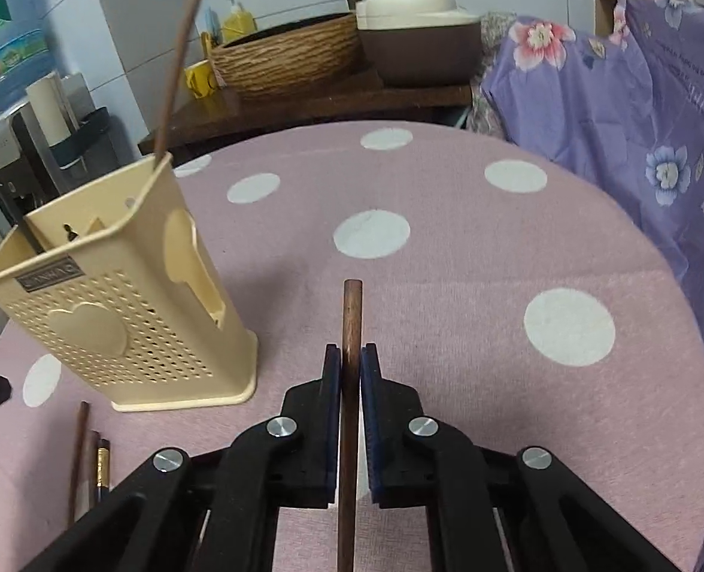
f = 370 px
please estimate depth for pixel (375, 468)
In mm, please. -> The depth is 69mm.
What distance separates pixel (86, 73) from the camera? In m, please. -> The camera is 0.677m from pixel (86, 73).
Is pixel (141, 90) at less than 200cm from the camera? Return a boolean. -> true
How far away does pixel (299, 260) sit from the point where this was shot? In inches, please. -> 13.0in or so.
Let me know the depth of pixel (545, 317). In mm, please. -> It's about 239mm away.
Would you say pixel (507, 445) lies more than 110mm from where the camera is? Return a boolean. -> true
